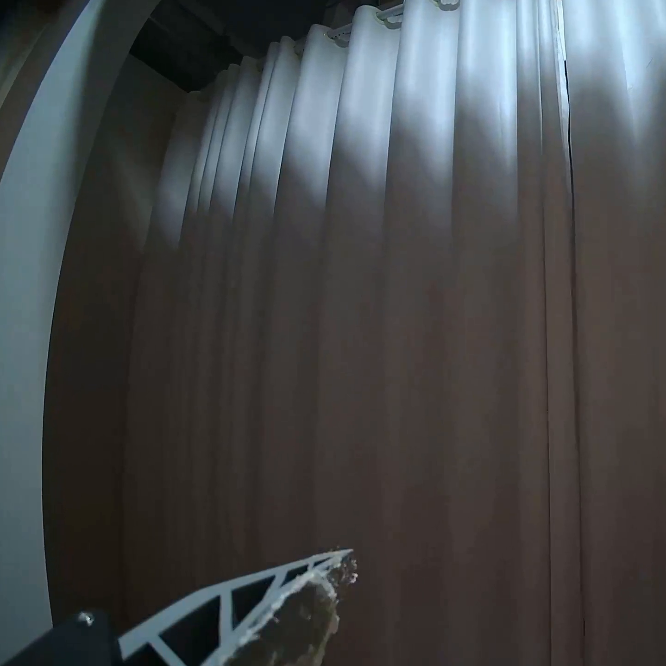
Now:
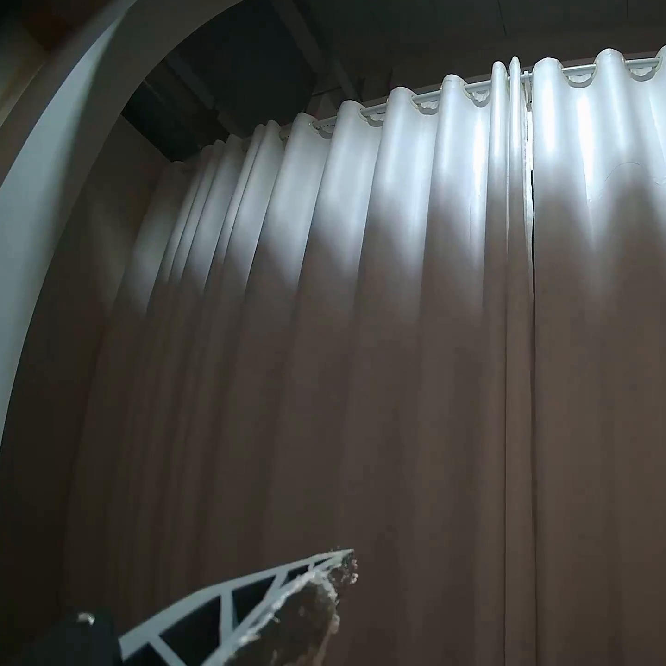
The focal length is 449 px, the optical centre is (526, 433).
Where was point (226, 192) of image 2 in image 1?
[245, 115]
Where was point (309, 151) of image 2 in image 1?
[326, 62]
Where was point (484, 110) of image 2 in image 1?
[509, 0]
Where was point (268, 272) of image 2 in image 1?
[294, 194]
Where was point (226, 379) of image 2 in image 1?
[265, 306]
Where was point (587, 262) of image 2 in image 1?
[630, 156]
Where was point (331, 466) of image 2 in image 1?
[374, 386]
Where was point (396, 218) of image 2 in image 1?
[421, 124]
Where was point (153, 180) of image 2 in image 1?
[172, 114]
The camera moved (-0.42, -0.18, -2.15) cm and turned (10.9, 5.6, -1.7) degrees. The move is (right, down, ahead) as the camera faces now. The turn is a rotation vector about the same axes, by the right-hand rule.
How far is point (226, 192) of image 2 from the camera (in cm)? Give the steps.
Match in image 1: (245, 115)
Lens distortion: too large to triangulate
Depth: about 182.8 cm
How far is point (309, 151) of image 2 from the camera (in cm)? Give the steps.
Match in image 1: (326, 62)
Lens distortion: too large to triangulate
Depth: about 178.2 cm
